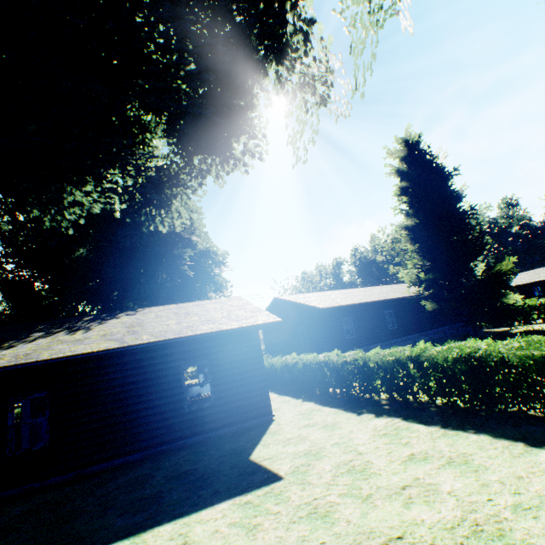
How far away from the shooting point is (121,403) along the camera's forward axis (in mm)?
9141

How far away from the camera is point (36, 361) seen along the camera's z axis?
776cm

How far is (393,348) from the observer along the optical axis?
406 inches

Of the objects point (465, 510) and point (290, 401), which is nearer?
point (465, 510)

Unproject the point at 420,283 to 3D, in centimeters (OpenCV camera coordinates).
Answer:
(1303, 101, 2403)

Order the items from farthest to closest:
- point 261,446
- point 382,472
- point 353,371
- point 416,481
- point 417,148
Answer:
point 417,148
point 353,371
point 261,446
point 382,472
point 416,481

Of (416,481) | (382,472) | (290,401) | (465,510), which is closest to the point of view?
(465,510)

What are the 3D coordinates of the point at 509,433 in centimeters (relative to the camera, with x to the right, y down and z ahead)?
(524, 355, 602)

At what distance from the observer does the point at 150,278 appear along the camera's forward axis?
90.7 ft

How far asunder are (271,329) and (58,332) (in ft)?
61.7

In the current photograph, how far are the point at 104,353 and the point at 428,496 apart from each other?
888 cm

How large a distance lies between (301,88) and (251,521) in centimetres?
1117

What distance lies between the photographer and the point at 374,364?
10.2 m

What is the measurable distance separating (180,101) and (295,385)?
14.5m

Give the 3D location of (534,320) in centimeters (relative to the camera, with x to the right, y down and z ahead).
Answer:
(2444, 449, 2544)

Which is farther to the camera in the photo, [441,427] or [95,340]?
[95,340]

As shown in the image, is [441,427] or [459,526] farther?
[441,427]

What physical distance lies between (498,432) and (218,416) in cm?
816

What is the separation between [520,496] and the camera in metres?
4.07

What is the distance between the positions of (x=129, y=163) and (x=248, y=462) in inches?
307

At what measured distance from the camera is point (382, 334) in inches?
908

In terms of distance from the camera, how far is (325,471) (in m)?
5.89

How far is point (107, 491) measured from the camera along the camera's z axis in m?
6.94
